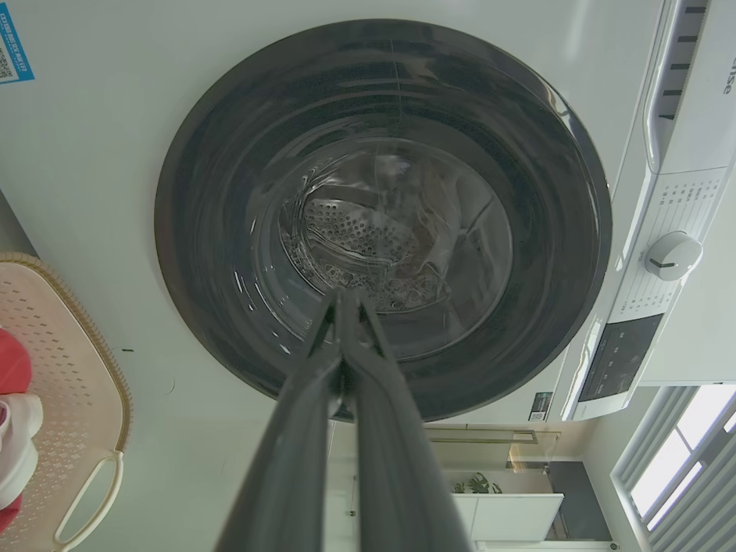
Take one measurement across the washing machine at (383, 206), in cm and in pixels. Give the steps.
Physical size ≈ 79.6 cm
Endpoints: (12, 206), (715, 206)
Size in pixels = 715 - 12 = 703 px
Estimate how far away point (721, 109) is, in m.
0.344
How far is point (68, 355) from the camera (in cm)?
41.9
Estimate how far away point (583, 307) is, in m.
0.390
